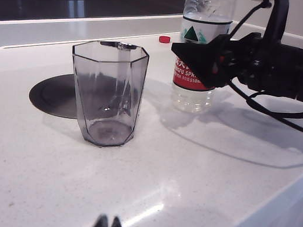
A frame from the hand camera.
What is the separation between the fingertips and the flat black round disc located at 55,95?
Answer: Approximately 339 mm
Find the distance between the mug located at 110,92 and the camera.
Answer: Approximately 270 mm
